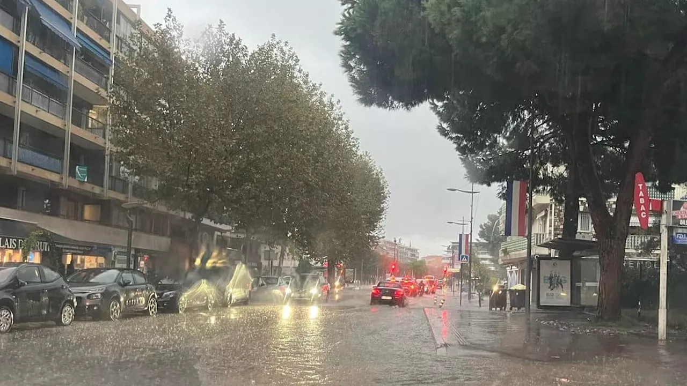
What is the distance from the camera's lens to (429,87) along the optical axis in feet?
66.2

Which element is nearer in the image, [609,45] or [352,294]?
[609,45]

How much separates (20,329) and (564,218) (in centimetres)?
2288

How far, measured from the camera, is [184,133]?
88.6 feet

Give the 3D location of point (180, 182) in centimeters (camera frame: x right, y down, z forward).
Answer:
(-705, -45, 2830)

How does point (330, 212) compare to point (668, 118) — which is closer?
point (668, 118)

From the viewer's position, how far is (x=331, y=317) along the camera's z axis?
21.8 metres

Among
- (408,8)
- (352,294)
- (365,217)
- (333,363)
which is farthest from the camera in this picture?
(352,294)

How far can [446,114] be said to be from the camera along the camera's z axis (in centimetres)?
2395

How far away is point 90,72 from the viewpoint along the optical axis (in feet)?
111

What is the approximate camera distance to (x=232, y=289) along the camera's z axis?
28.6 meters

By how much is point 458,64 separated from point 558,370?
1026cm

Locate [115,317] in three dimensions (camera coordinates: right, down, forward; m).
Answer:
(-6.42, 3.51, 18.45)

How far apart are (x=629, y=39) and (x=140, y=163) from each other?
2019 centimetres

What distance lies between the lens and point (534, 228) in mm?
55688

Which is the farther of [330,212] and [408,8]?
[330,212]

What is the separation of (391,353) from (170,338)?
15.7 ft

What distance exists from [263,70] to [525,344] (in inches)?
728

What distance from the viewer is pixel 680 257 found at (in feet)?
80.5

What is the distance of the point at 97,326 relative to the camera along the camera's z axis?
1627 centimetres

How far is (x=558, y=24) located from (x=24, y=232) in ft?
74.7

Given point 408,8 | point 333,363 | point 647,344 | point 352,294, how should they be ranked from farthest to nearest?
point 352,294 > point 408,8 > point 647,344 > point 333,363

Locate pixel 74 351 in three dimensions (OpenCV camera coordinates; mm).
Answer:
(-4653, 2742, 11344)
